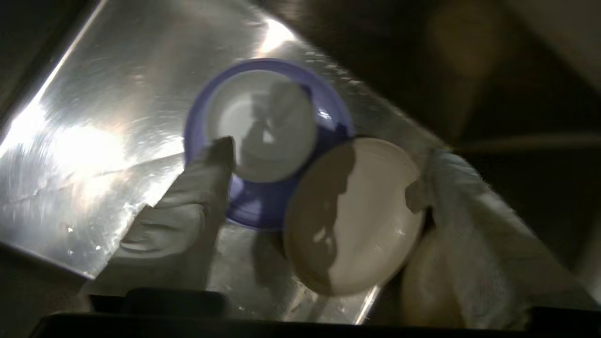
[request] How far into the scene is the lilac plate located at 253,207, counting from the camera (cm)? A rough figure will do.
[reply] 35 cm.
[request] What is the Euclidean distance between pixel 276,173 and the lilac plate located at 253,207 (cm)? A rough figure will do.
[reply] 5 cm.
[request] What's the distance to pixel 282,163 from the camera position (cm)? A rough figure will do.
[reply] 34 cm.
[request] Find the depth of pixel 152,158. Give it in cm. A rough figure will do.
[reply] 32 cm.
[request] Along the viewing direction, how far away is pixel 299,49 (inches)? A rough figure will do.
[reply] 14 in.
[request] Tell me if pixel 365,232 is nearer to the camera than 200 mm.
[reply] No.
